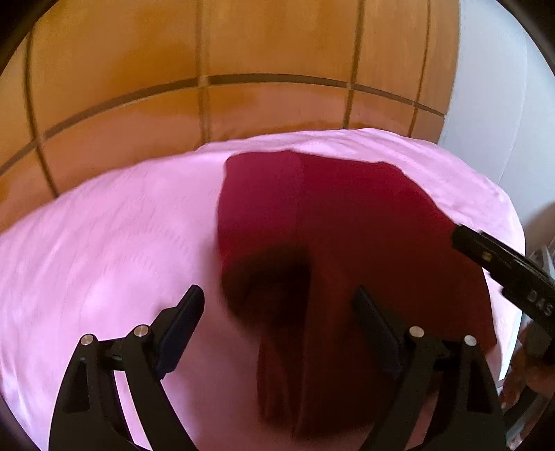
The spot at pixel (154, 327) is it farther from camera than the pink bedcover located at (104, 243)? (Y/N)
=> N.
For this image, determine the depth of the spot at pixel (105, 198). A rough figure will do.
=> 25 centimetres.
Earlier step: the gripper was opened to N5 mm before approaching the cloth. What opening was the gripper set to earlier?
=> N5 mm
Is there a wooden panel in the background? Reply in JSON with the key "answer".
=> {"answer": "yes"}
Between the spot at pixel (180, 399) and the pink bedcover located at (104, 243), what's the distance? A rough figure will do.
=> 19 centimetres.
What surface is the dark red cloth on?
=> It is on a pale pink, cloth-covered surface that looks like a bed.
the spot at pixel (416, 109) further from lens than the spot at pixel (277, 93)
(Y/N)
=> Y.
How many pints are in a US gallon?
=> There are 8 US pints in a US gallon.
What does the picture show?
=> A dark red piece of clothing or cloth lies crumpled on a pink surface, with black gripper fingers in front of it and a wooden panel behind.
